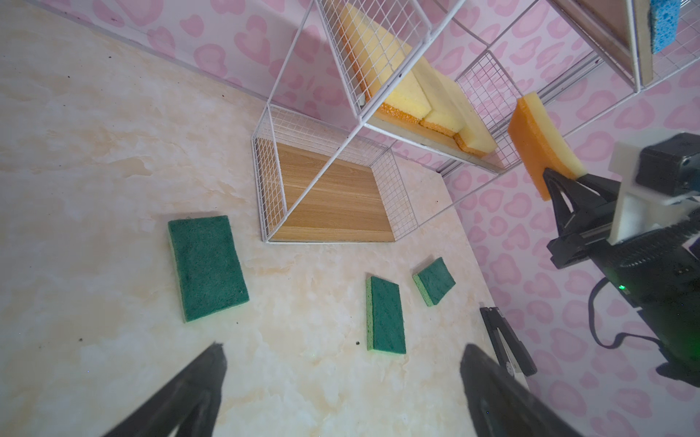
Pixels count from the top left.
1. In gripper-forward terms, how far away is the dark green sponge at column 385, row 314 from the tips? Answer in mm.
Approx. 248 millimeters.
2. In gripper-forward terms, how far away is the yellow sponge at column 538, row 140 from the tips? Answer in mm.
Approx. 238 millimeters.
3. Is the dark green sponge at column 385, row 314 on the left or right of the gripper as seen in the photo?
Right, judging by the image.
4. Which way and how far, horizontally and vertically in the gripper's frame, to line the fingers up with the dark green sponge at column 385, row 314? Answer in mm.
Move the gripper 82 millimeters to the right and 243 millimeters down.
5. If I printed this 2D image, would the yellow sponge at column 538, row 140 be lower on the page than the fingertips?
No.
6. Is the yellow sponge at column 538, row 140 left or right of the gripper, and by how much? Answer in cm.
Should be 24 centimeters to the right.
